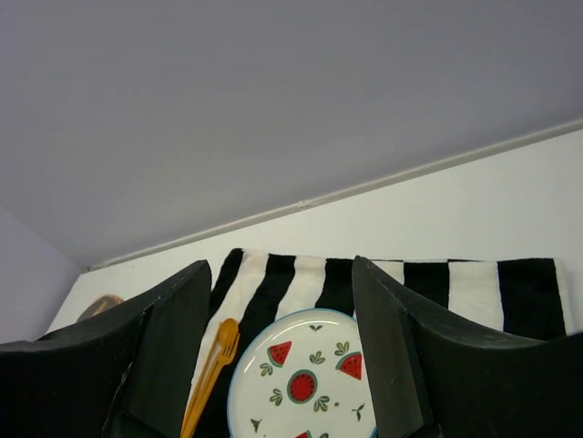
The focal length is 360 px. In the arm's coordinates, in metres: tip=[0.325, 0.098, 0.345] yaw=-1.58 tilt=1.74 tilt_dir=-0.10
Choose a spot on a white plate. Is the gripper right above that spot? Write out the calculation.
White plate: at (301, 382)
Going straight down, the gripper lands: below the picture
Offset right in the picture ≈ -0.130 m
Offset up in the picture ≈ 0.117 m
Picture right, in the arm's axes = (cos(yaw), sin(yaw)) = (cos(-1.58), sin(-1.58)) = (-0.009, -1.000)
Picture up, in the arm's axes = (-sin(yaw), cos(yaw)) = (1.000, -0.009)
Move = offset right * picture right + offset up * picture up = -0.130 * (-0.009, -1.000) + 0.117 * (1.000, -0.009) = (0.118, 0.129) m
Goal = tip + move = (0.325, 0.098) + (0.118, 0.129) = (0.443, 0.227) m
Distance to move = sqrt(0.118^2 + 0.129^2) = 0.175 m
Lined up (within 0.02 m)? 0.175 >= 0.02, so no
